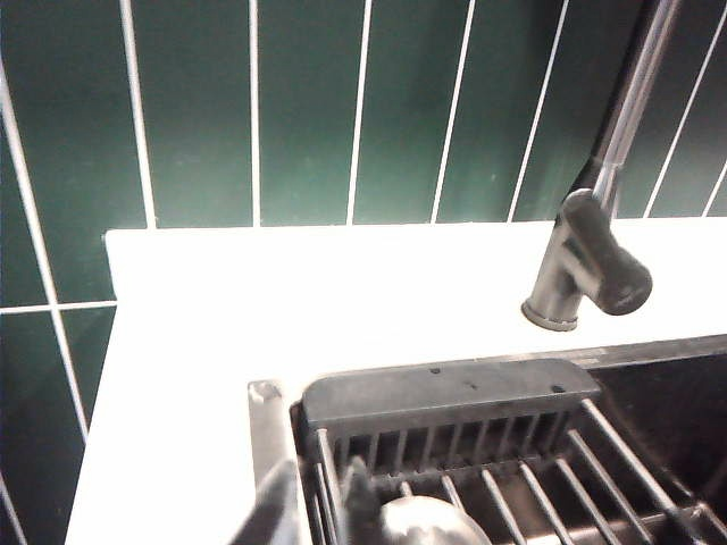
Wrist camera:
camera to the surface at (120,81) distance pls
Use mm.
336 mm

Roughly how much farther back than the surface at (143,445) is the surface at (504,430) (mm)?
75 mm

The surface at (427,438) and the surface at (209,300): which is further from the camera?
the surface at (209,300)

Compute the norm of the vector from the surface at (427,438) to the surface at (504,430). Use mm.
59 mm

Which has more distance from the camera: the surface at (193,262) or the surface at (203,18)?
the surface at (193,262)

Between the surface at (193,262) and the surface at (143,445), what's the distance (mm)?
156 mm

